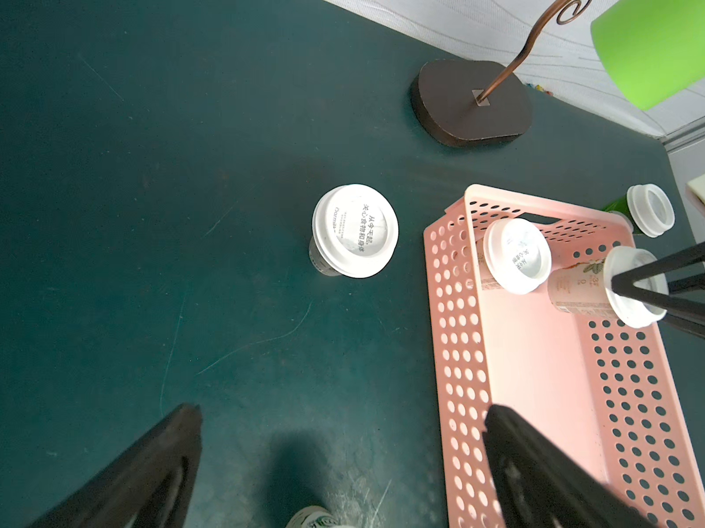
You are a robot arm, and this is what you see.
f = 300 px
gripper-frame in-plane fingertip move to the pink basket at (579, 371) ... right by 0.299 m, down by 0.205 m
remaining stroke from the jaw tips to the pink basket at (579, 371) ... 0.211 m
